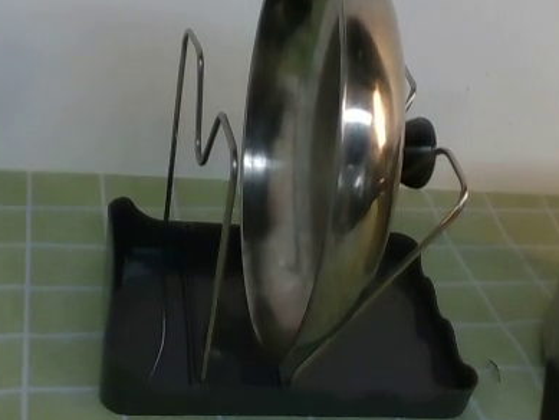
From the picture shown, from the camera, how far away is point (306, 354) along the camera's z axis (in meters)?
0.460

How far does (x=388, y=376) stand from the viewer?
0.528 metres

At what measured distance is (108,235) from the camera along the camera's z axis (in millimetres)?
569

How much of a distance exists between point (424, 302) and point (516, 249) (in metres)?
0.120

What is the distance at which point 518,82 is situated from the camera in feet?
2.203

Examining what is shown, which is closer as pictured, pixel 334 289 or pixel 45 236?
pixel 334 289

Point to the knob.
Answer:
(418, 151)

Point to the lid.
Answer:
(324, 140)

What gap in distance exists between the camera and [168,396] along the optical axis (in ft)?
1.515

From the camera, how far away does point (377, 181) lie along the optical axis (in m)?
0.383

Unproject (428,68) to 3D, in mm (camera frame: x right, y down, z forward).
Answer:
(112, -106, 651)

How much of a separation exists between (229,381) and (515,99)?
33.4 cm

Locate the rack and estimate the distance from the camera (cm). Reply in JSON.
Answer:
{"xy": [141, 377], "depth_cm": 45.7}

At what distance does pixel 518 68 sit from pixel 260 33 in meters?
0.242

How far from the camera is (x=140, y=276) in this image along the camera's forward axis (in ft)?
1.872

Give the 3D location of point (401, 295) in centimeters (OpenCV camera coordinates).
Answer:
(8.4, 5.9, 59.8)

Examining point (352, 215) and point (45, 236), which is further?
point (45, 236)

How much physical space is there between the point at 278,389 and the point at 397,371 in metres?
0.096

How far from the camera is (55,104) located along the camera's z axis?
61.9 cm

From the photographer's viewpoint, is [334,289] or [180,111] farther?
[180,111]
